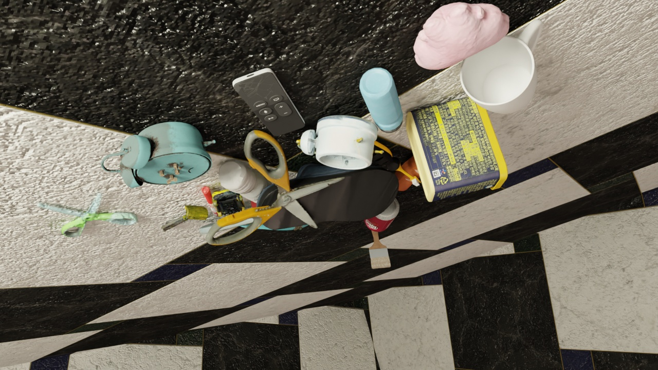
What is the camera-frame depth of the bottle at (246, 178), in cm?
72.5
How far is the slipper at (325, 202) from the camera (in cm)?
79.6
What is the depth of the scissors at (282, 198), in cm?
68.0
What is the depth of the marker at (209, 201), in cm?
80.5
